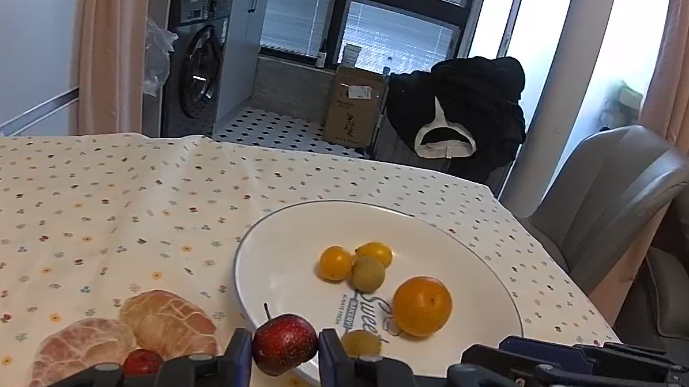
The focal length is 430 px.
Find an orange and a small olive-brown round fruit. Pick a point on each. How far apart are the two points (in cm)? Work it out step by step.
Orange: pixel (421, 306), depth ≈ 27.6 cm
Small olive-brown round fruit: pixel (366, 269), depth ≈ 31.5 cm
Offset across the image ≈ 3.8 cm
Depth offset = 31.5 − 27.6 = 3.9 cm
Distance = √(offset across the image² + depth offset²) = √(3.8² + 3.9²) = 5.4 cm
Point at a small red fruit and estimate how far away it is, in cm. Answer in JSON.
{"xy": [142, 360], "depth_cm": 22.0}
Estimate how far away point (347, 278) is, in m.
0.333
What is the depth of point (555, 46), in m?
1.042
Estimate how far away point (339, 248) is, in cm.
32.1
